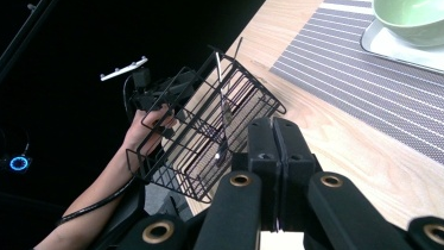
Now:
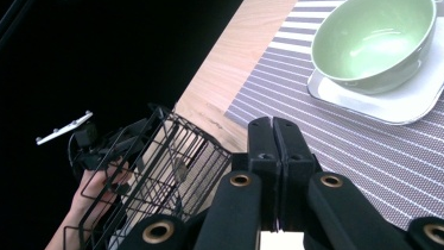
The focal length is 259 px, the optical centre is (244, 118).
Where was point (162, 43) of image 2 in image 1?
[201, 9]
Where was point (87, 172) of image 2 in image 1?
[139, 112]
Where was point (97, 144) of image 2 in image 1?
[151, 88]
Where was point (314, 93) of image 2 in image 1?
[366, 48]
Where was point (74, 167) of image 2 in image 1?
[127, 107]
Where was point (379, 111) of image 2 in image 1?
[435, 63]
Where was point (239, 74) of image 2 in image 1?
[286, 34]
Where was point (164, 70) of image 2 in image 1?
[200, 37]
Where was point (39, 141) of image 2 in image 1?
[103, 77]
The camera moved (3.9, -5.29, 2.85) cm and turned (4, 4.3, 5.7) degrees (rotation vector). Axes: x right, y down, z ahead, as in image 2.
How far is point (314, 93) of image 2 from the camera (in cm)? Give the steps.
Same point in image 1: (366, 48)
Lens distortion: small
With the camera's turn undone = (366, 48) rotated by (-4, -4.3, -5.7) degrees = (335, 59)
Shift in y = 59 - 93 = -34 px
Pixels from centre = 59 - 118 = -59 px
Depth = (focal length * move down - pixels from centre * move ahead) / shift = (259 * (-5.29) - (-59) * 2.85) / (-34) = (-1370.11 - (-168.15)) / (-34) = -1201.96 / (-34) = 35.4 cm
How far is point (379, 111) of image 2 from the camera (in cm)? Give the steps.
Same point in image 1: (435, 63)
Lens distortion: small
With the camera's turn undone = (435, 63) rotated by (-4, -4.3, -5.7) degrees = (399, 67)
Shift in y = 67 - 111 = -44 px
Pixels from centre = 67 - 118 = -51 px
Depth = (focal length * move down - pixels from centre * move ahead) / shift = (259 * (-5.29) - (-51) * 2.85) / (-44) = (-1370.11 - (-145.35)) / (-44) = -1224.76 / (-44) = 27.8 cm
